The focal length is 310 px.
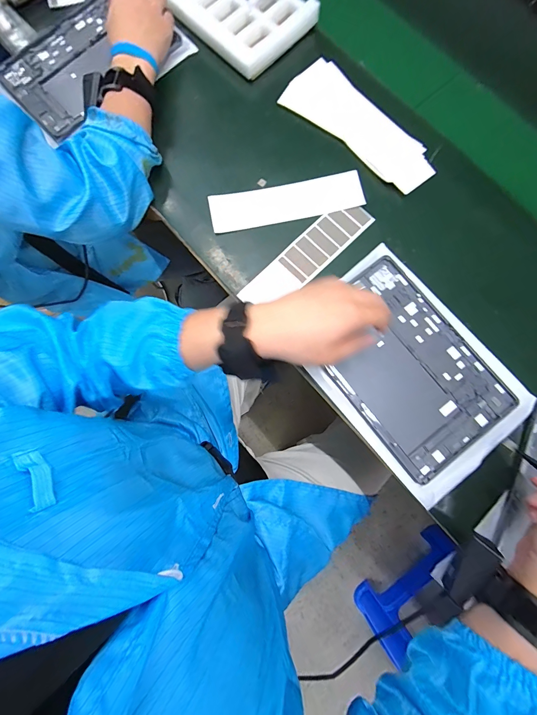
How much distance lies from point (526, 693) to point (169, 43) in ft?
2.883

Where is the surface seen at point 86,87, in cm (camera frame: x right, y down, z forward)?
(-25.8, -38.3, 43.4)

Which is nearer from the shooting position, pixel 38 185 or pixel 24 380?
pixel 24 380

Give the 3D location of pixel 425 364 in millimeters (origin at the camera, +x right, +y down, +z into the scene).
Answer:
(207, 9, 403)

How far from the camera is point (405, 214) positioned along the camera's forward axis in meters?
0.431

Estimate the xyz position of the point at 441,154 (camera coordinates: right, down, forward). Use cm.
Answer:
(24.4, -28.5, 43.1)

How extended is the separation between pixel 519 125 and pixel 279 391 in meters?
0.878

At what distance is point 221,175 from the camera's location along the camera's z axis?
0.447 meters

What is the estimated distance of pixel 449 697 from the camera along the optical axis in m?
0.273

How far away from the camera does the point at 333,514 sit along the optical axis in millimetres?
523

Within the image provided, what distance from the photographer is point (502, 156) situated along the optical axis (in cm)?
50.0

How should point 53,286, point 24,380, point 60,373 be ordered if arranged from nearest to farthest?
point 24,380 → point 60,373 → point 53,286

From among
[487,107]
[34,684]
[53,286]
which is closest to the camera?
[34,684]

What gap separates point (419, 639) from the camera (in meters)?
0.326

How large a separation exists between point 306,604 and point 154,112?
1329mm

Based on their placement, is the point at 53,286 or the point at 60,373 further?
the point at 53,286

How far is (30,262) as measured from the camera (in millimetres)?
556

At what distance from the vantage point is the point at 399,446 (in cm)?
38.5

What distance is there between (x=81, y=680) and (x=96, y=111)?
54.1cm

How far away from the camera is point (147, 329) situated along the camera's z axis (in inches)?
11.64

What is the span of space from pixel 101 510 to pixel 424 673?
0.347m

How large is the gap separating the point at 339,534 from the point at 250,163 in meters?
0.616

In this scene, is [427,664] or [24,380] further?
[427,664]
